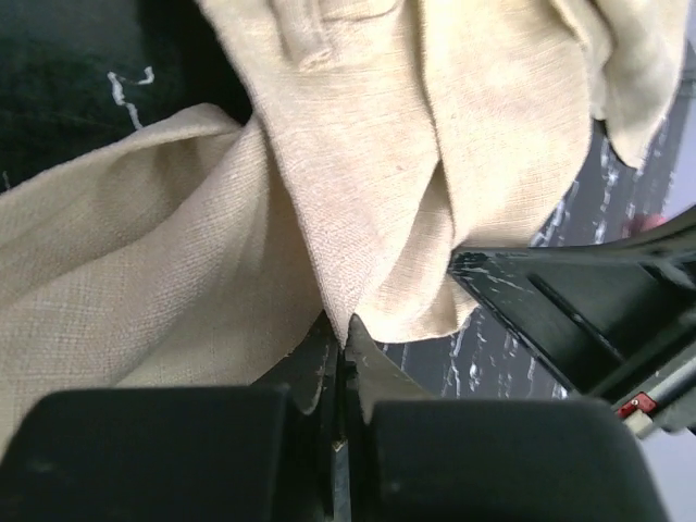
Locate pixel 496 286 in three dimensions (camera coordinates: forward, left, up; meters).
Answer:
(0.184, -0.064, -0.009)

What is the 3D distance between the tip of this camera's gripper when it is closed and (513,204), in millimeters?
89

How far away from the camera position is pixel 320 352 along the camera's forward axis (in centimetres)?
10.1

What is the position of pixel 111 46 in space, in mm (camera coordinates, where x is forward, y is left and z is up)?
(95, 54, 49)

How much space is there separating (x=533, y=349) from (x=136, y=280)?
0.158m

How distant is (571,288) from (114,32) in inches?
6.98

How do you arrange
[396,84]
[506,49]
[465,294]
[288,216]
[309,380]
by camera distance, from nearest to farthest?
[309,380] < [288,216] < [396,84] < [506,49] < [465,294]

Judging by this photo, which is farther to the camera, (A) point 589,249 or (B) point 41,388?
(A) point 589,249

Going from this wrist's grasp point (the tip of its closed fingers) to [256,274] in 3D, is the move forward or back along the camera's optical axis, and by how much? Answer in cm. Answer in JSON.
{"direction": "back", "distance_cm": 2.8}

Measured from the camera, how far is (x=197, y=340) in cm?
11.7

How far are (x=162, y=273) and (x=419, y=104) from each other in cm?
10.4

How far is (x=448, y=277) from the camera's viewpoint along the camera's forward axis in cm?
19.1

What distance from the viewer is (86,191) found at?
0.095 m

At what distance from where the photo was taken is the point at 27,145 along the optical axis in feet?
0.289

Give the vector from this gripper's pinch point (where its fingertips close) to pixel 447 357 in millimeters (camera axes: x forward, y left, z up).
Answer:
(81, -55, -31)

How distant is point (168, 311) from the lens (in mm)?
100

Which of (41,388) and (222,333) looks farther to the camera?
(222,333)

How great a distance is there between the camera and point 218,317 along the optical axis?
118 millimetres

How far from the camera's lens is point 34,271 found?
0.302ft

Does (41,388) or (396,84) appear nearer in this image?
(41,388)

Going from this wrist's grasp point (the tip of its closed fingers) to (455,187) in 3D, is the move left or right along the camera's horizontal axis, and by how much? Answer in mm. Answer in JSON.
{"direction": "right", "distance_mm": 42}

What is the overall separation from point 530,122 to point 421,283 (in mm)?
79

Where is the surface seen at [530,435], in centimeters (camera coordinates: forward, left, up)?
(3.2, -1.4, -1.3)

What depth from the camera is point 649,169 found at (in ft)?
1.440

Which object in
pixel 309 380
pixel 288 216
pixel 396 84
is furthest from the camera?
pixel 396 84

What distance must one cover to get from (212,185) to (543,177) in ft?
0.451

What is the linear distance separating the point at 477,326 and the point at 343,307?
5.93 inches
